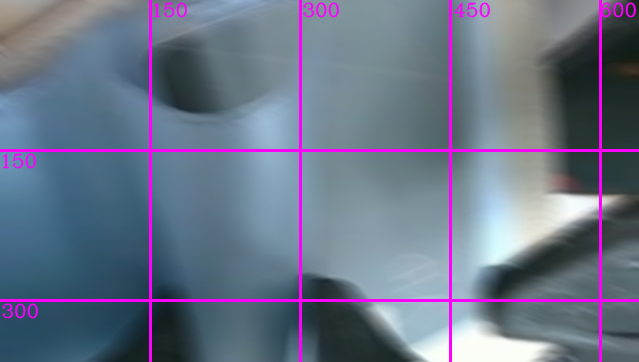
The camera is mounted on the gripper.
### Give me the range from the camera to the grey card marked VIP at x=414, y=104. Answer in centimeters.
14.2

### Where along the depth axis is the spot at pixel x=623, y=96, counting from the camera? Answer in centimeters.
16.5

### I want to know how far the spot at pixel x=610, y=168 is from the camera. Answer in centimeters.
17.5

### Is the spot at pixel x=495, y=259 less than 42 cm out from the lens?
yes

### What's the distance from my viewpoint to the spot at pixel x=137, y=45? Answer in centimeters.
12.0

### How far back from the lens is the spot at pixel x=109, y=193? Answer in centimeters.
12.7

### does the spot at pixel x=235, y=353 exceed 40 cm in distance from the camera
no

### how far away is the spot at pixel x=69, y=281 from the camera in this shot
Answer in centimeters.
12.7

